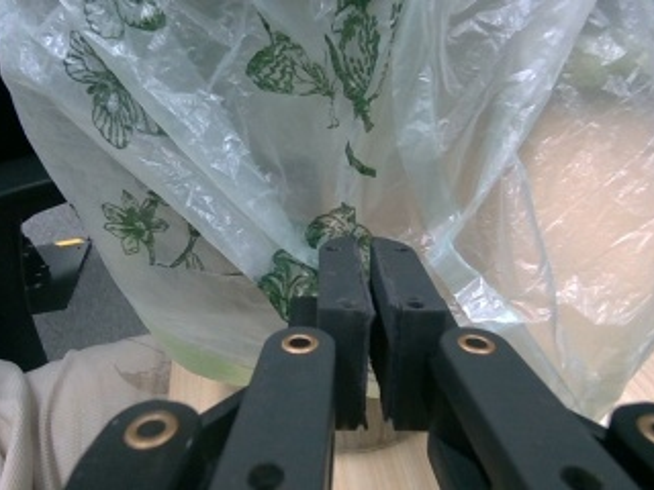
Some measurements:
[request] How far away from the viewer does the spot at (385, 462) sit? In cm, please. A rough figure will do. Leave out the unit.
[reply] 25
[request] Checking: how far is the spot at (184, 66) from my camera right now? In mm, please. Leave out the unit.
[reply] 119
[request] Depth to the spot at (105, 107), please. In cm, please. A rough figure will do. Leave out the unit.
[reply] 12
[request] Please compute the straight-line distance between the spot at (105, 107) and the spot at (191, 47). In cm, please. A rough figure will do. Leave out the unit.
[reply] 3
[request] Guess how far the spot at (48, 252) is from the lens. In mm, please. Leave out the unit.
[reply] 1389
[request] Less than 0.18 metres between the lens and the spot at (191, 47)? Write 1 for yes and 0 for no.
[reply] 1
